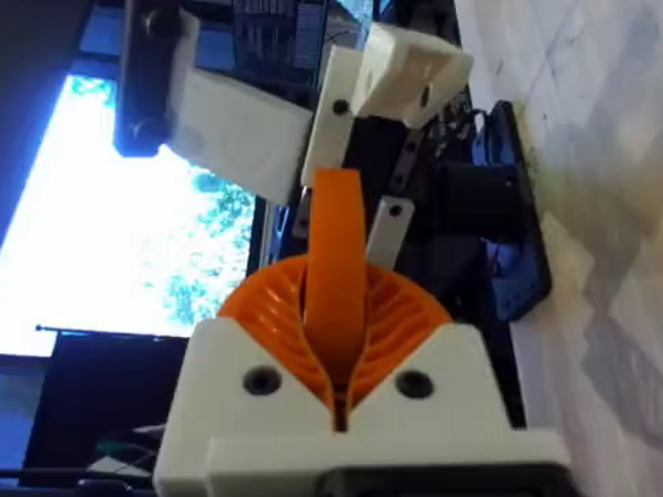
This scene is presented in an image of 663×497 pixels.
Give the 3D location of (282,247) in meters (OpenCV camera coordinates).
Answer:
(-0.029, 0.000, 0.299)

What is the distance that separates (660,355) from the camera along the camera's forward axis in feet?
0.875

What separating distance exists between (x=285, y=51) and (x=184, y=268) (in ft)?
4.195

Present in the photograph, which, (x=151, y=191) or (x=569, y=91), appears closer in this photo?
(x=569, y=91)

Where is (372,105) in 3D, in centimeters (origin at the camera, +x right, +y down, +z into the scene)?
(1.8, -6.3, 22.3)

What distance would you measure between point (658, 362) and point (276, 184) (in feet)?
0.743

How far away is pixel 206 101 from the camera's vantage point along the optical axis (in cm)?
29.7

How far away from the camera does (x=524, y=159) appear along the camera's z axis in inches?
16.91

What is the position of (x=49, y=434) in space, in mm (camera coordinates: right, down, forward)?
(-939, 618, 1670)

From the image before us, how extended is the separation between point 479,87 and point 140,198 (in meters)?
2.435

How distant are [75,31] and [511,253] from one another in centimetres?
304.6

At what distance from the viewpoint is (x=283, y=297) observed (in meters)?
0.142

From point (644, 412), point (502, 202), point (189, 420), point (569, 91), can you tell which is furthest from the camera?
point (502, 202)

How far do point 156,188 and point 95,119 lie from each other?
0.530 meters

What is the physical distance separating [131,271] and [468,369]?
2650 millimetres

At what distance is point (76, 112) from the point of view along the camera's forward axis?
274.9 centimetres

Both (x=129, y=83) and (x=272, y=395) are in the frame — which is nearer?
(x=272, y=395)

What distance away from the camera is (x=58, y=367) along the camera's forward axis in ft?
5.838

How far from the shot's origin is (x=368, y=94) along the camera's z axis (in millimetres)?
218

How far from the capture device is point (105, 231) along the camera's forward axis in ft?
8.376

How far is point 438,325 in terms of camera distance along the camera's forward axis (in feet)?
0.444

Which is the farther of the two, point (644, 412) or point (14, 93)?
point (14, 93)

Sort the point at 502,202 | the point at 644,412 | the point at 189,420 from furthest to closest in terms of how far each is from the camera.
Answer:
the point at 502,202 → the point at 644,412 → the point at 189,420
